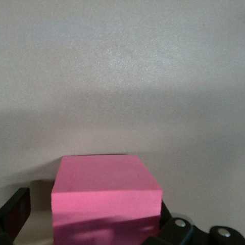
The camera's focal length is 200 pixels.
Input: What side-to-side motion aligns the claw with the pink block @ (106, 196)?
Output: About 1.4 centimeters to the right.
